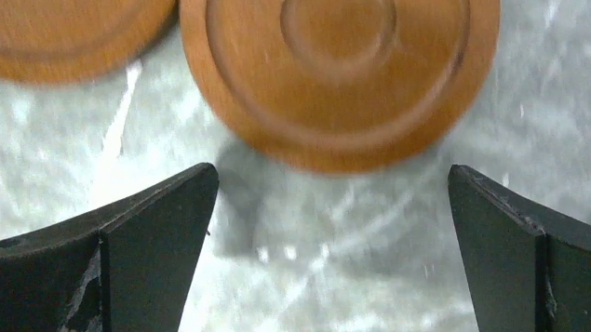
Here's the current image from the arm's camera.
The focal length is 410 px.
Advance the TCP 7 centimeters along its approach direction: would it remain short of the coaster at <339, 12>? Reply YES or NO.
NO
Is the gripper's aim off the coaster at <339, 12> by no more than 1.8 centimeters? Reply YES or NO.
NO
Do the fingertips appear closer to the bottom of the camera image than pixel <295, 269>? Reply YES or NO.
NO
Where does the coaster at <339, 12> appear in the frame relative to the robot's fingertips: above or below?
above
